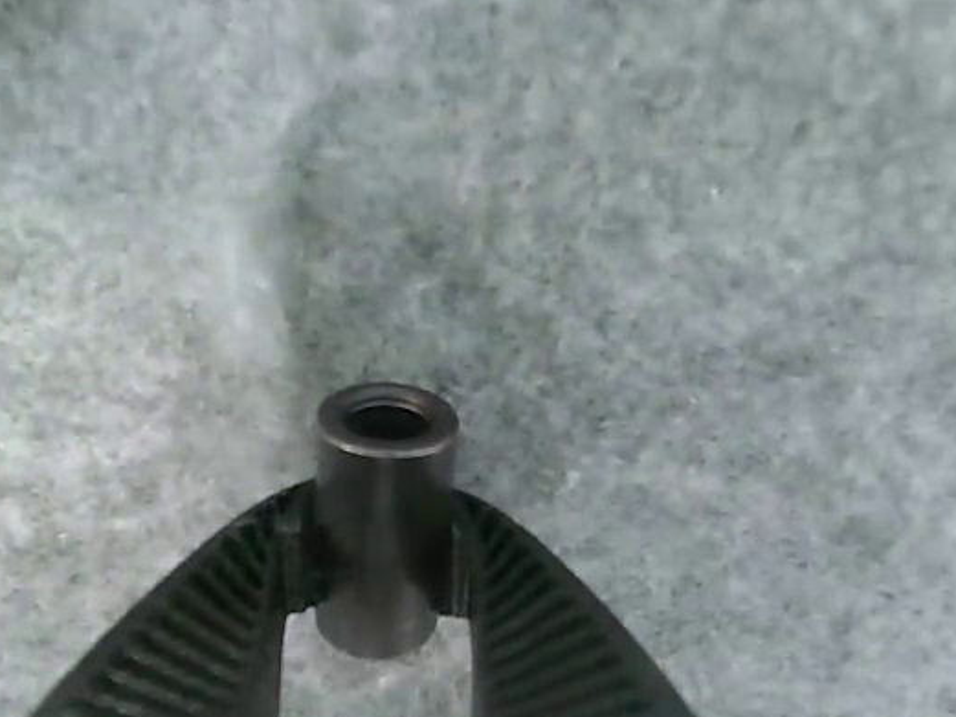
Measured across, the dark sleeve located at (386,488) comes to 0.7 in.
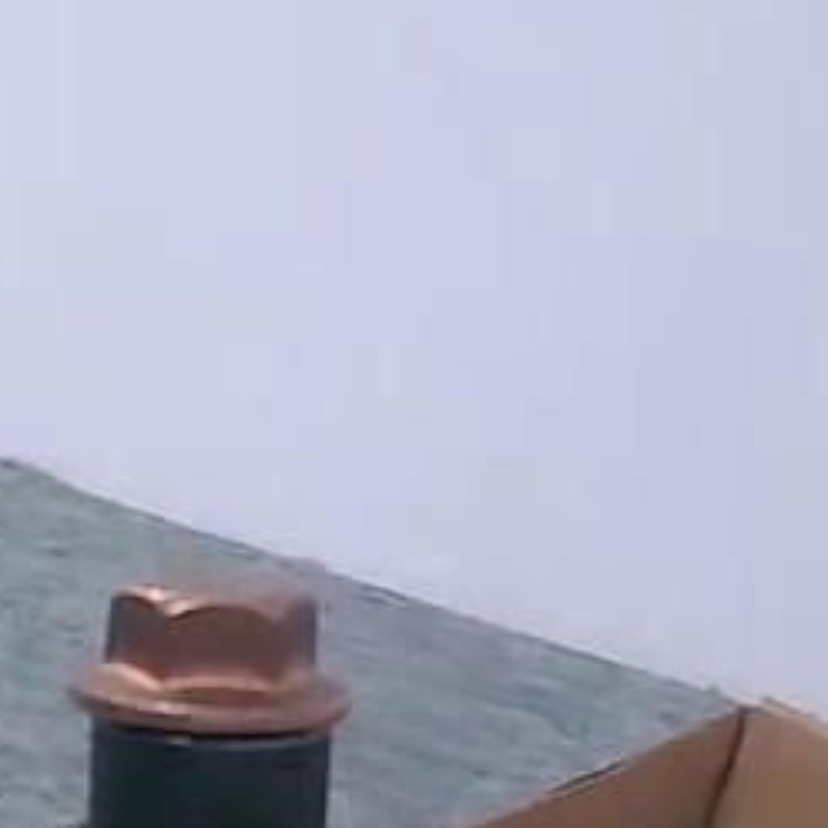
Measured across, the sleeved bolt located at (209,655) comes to 0.4 in.
